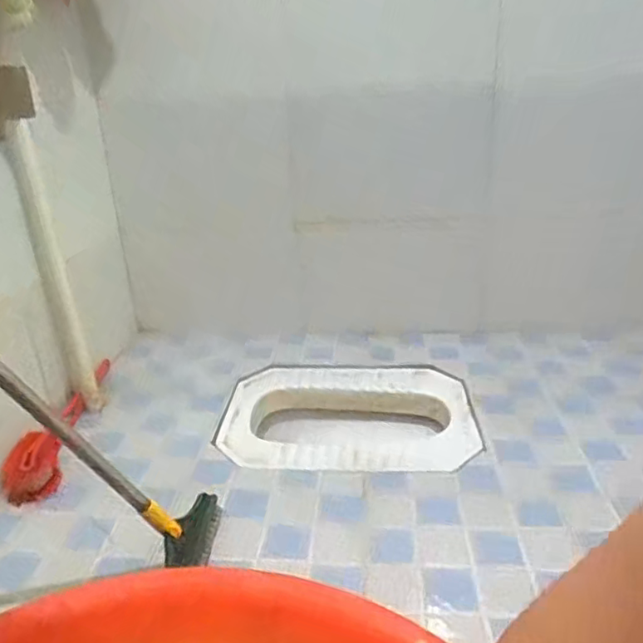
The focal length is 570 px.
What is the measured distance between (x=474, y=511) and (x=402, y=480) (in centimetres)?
12.8

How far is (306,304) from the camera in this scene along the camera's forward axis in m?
1.493

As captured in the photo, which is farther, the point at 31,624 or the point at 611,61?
the point at 611,61

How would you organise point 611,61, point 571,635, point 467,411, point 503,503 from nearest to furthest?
point 571,635 → point 611,61 → point 503,503 → point 467,411

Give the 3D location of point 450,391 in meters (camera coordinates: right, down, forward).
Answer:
(0.281, 0.153, 1.247)

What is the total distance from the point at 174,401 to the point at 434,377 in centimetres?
57.3

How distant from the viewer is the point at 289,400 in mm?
1261

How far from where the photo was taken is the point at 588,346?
1.395m

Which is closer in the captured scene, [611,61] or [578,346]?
[611,61]

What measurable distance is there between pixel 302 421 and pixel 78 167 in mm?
757

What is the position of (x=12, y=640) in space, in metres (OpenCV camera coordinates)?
(-0.274, 0.282, 0.507)

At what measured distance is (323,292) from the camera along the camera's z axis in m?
1.449

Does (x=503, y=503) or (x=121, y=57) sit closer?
(x=503, y=503)

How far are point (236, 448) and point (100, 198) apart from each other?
0.689m

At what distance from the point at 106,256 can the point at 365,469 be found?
801 mm

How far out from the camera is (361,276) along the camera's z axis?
1.418m

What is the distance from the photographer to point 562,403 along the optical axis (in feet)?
3.780

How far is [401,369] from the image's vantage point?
132.6 centimetres

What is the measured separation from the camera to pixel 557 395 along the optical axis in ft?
3.874

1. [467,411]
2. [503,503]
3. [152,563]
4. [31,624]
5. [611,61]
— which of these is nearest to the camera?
[31,624]

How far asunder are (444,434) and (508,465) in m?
0.143

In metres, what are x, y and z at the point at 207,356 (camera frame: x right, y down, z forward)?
(-0.285, 0.088, 1.427)

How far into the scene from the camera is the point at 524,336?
4.685 feet
